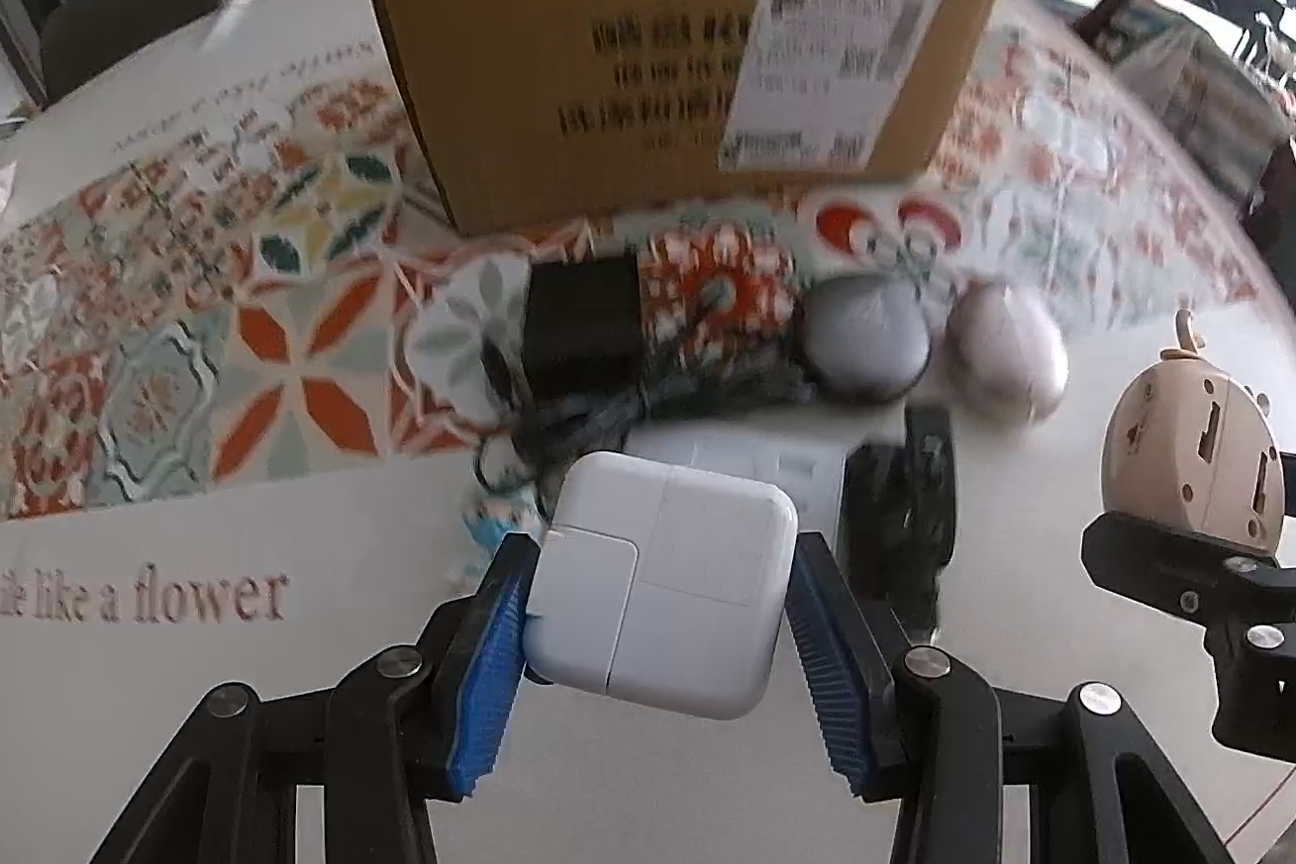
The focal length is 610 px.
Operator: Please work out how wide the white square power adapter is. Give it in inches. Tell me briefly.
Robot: Approximately 1.7 inches.
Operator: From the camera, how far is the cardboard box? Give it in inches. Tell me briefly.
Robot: 6.9 inches.
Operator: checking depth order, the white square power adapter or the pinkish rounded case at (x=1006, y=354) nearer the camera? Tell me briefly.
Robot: The white square power adapter, it seems.
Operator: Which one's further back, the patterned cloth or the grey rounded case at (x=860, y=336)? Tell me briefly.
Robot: The patterned cloth is deeper.
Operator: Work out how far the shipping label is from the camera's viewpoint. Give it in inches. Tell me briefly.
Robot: Estimated at 7.4 inches.
